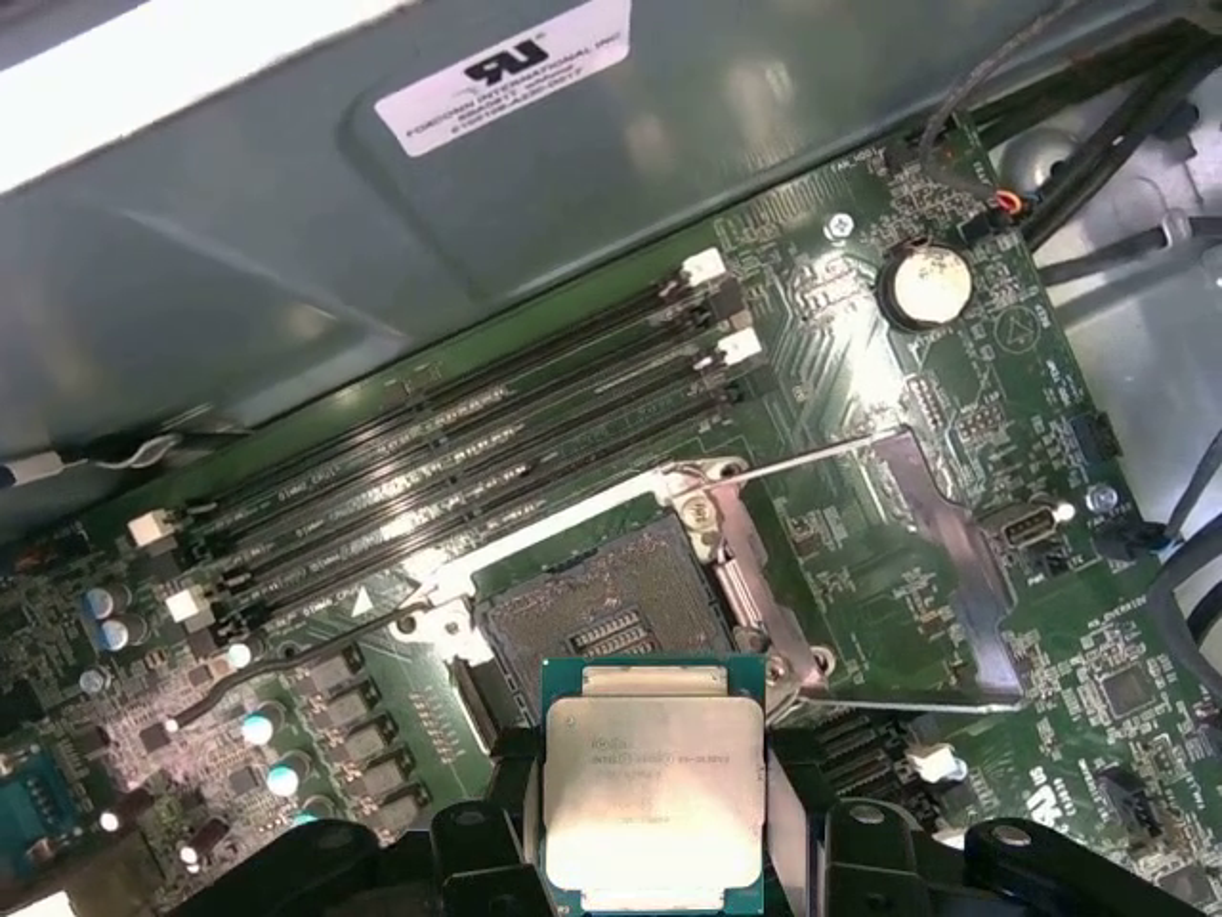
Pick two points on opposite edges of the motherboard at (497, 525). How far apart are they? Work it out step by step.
True span ≈ 28.3 cm
Endpoints: (62, 527), (1114, 524)
Apparent span = √((1114 - 62)² + (527 - 524)²) = 1052 px
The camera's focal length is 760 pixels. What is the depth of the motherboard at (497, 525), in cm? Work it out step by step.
Depth = focal length × true span / apparent span = 760 × 28.3 / 1052 = 20.4 cm
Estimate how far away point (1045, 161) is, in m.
0.21
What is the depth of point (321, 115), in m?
0.08
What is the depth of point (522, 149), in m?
0.11
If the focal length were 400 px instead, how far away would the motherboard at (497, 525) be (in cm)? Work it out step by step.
Depth = focal length × true span / apparent span = 400 × 28.3 / 1052 = 10.8 cm
